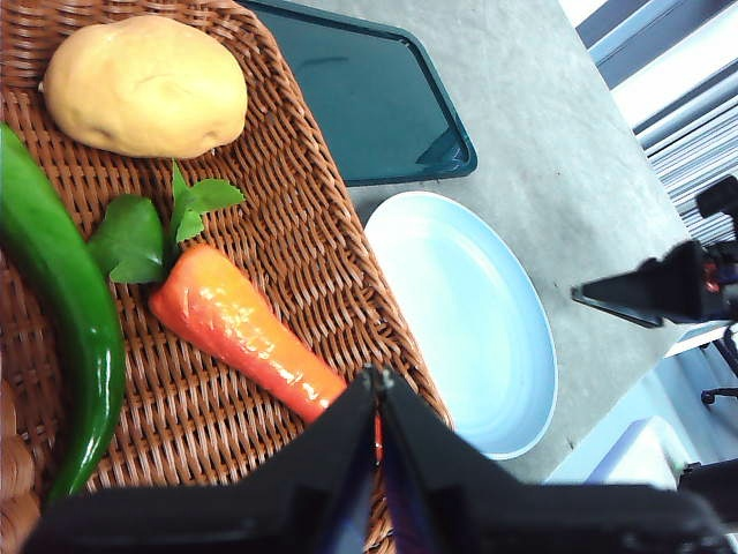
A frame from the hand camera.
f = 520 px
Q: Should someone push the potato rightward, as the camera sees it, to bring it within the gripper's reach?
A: yes
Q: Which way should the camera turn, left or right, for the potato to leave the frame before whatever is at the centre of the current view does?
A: right
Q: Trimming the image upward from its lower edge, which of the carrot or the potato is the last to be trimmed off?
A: the potato
